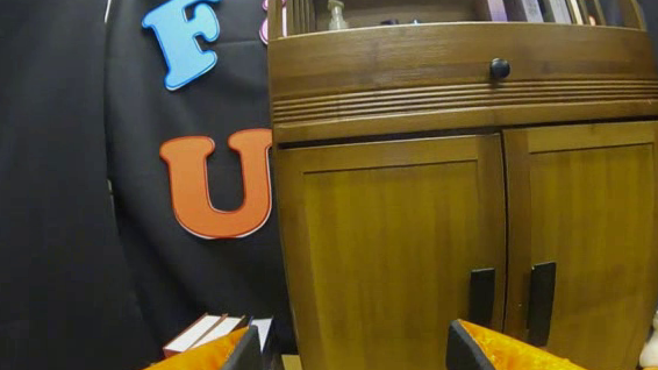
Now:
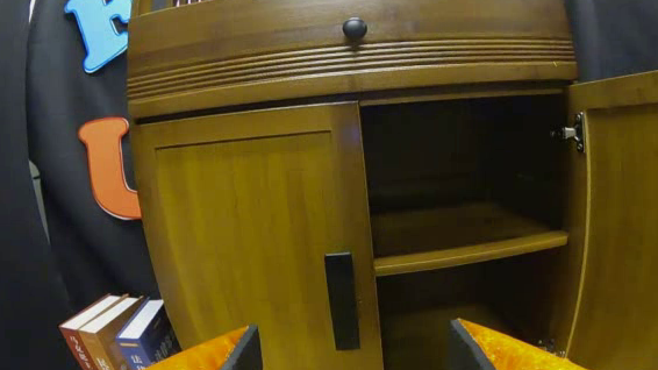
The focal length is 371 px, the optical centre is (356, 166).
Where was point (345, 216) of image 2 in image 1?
[486, 242]
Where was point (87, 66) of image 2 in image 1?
[169, 83]
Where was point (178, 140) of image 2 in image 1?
[329, 165]
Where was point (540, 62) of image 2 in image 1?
[638, 100]
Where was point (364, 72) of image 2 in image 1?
[504, 108]
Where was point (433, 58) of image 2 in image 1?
[558, 97]
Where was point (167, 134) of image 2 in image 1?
[318, 159]
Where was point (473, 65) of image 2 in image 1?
[589, 104]
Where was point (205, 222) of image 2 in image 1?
[351, 245]
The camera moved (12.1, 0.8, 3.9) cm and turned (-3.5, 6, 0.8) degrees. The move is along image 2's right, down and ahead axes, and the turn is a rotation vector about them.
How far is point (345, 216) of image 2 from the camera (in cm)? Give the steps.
Match in image 1: (486, 242)
Lens distortion: too large to triangulate
Depth by eye ≈ 39.8 cm
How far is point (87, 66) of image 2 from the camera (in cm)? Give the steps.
Match in image 1: (169, 83)
Lens distortion: too large to triangulate
Depth by eye ≈ 75.6 cm
